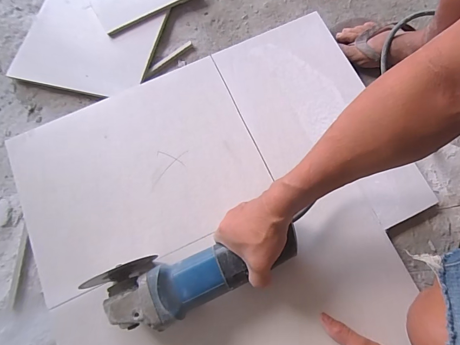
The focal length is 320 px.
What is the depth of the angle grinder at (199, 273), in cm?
42.5
